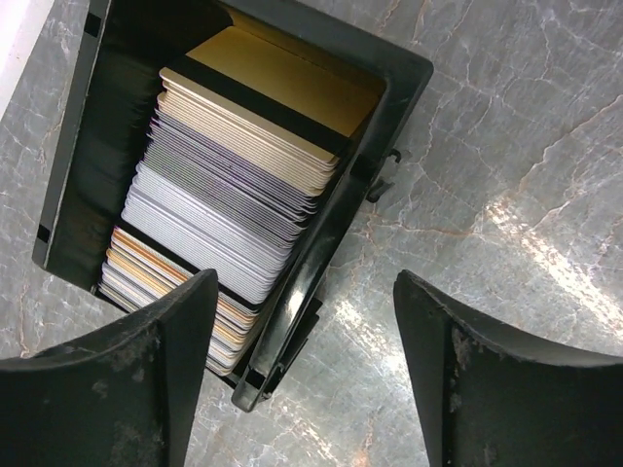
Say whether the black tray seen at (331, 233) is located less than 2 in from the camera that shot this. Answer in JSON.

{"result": false}

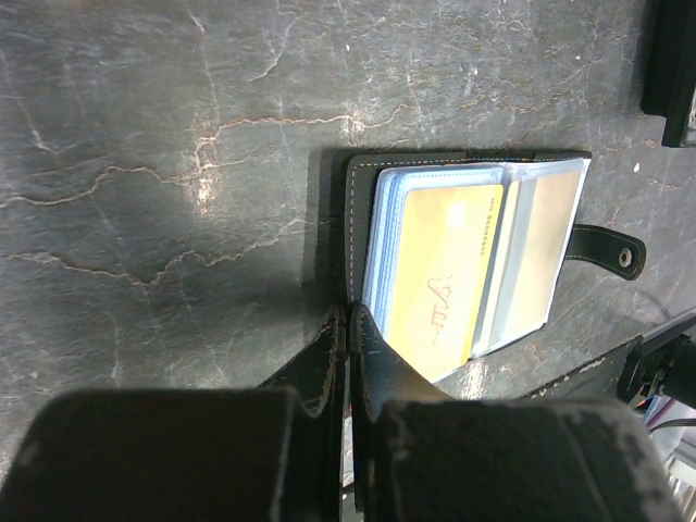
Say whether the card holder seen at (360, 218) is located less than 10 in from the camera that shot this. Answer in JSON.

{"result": true}

